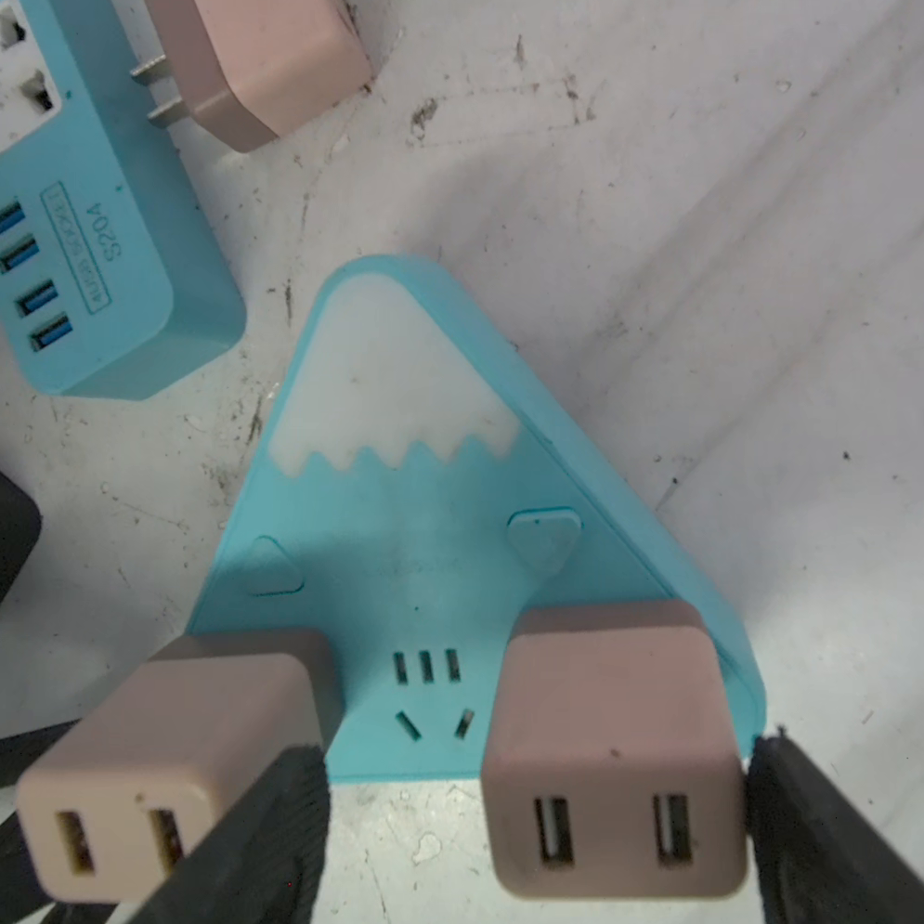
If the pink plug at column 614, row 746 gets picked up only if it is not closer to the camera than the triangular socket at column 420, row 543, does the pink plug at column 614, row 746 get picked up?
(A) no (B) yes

A

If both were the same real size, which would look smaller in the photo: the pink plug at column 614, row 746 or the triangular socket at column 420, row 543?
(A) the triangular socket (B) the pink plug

A

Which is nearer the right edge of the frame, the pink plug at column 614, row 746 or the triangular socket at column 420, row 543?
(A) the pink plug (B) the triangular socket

A

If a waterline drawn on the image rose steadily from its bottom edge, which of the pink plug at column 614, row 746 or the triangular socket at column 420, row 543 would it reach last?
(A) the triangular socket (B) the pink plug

A

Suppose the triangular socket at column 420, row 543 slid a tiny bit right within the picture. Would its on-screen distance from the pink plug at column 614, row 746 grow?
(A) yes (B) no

B

